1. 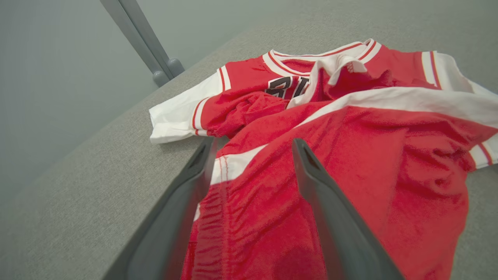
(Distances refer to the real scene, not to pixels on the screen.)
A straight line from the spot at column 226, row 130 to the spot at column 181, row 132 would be 5.2 centimetres long.
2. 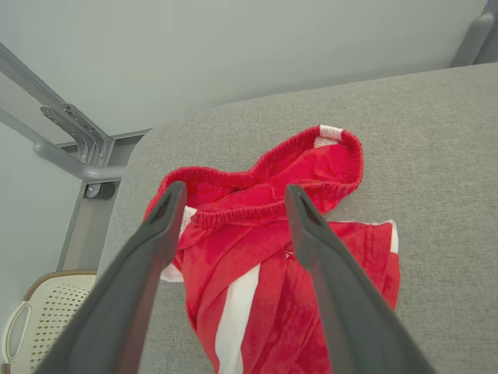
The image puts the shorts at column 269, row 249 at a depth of 18.3 centimetres.
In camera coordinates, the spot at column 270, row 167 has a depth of 22.7 centimetres.
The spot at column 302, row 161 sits 21.7 centimetres from the camera.
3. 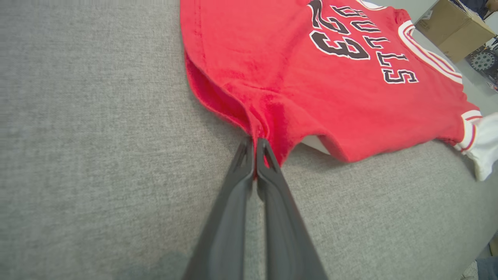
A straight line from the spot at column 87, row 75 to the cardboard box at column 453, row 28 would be 127.0 centimetres long.
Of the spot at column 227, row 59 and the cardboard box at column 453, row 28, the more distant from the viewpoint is the cardboard box at column 453, row 28.
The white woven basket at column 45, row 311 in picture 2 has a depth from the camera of 47.3 centimetres.
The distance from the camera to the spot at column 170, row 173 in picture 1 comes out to 19.8 centimetres.
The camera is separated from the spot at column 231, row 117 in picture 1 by 17.0 centimetres.
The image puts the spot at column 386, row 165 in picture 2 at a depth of 23.4 centimetres.
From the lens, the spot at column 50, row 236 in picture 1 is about 18.1 centimetres away.
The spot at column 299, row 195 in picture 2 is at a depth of 10.1 centimetres.
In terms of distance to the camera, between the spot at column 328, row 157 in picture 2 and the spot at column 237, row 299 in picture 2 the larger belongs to the spot at column 328, row 157 in picture 2.
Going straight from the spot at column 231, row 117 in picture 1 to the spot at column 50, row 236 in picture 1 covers 22.3 centimetres.
